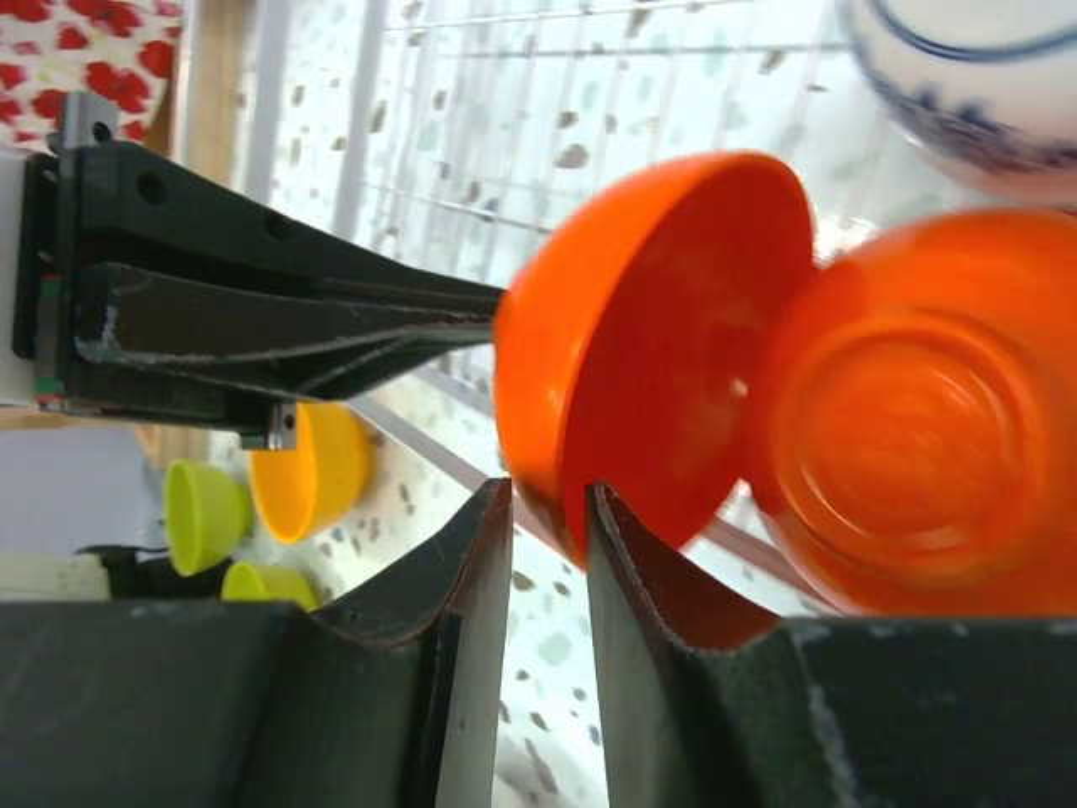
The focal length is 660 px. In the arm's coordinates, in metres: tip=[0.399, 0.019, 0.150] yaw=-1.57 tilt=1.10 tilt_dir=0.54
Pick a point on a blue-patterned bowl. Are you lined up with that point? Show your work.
Blue-patterned bowl: at (973, 76)
Going straight down, the gripper lands at: (545, 493)
Offset right in the image ≈ 0.074 m
Offset up in the image ≈ 0.083 m
Image right, in the arm's axes = (cos(yaw), sin(yaw)) = (cos(-1.57), sin(-1.57)) = (0.001, -1.000)
Image up, in the arm's axes = (-sin(yaw), cos(yaw)) = (1.000, 0.001)
Move = offset right × image right + offset up × image up = 0.074 × (0.001, -1.000) + 0.083 × (1.000, 0.001) = (0.083, -0.074) m
New position = tip + move = (0.399, 0.019) + (0.083, -0.074) = (0.482, -0.055) m
Length of the move = √(0.083² + (-0.074)²) = 0.111 m
Lined up (within 0.02 m)? 0.111 ≥ 0.02, so no
